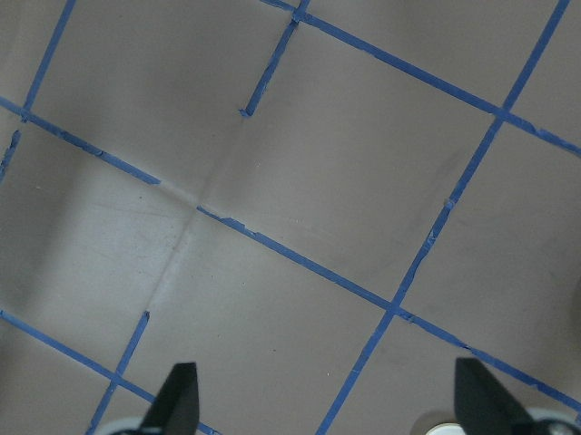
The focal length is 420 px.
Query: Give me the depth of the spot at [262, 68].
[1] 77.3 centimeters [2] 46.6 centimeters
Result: [2] 46.6 centimeters
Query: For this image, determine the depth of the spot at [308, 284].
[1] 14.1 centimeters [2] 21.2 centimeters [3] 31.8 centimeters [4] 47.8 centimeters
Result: [4] 47.8 centimeters
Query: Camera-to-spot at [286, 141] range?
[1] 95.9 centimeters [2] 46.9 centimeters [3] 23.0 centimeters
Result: [2] 46.9 centimeters
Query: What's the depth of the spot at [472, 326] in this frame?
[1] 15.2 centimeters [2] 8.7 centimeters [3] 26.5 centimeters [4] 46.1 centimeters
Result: [4] 46.1 centimeters
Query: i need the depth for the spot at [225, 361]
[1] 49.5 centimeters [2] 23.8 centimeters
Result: [1] 49.5 centimeters
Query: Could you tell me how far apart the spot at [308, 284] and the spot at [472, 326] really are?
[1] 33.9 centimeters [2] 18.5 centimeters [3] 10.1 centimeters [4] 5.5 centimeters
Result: [2] 18.5 centimeters
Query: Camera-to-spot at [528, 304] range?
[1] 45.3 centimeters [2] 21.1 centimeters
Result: [1] 45.3 centimeters
